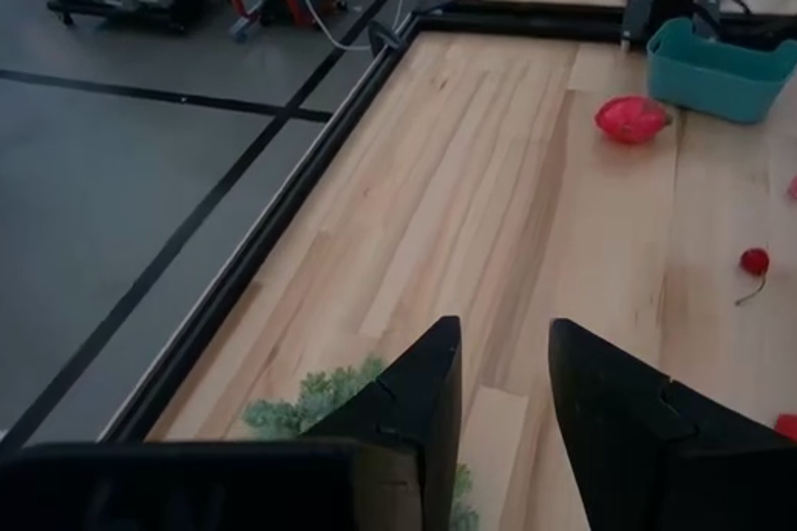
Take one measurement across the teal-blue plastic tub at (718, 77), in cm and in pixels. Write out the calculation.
Actual span ≈ 13.8 cm
Opposite edges: (650, 58), (783, 85)
Span in pixels = √((783 - 650)² + (85 - 58)²) = 136 px
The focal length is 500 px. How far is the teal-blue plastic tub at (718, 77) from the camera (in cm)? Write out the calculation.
Distance = focal length × actual span / span in pixels = 500 × 13.8 / 136 = 50.7 cm
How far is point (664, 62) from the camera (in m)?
0.554
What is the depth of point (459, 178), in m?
0.564
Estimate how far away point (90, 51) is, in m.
2.759
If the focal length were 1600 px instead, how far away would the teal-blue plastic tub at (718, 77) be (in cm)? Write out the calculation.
Distance = focal length × actual span / span in pixels = 1600 × 13.8 / 136 = 162.4 cm
